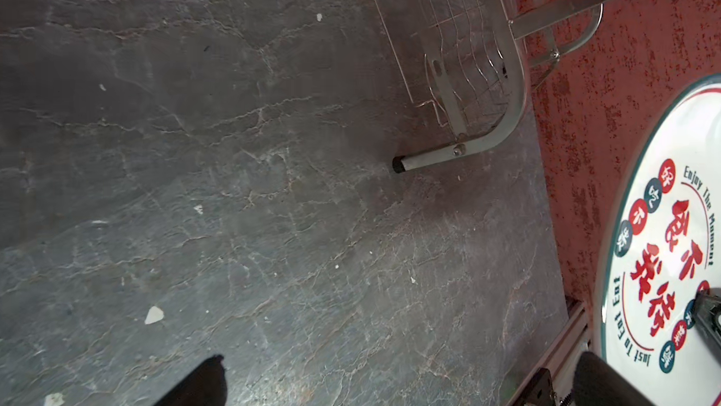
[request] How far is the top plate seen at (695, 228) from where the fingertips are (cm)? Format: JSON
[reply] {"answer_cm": 22.1}
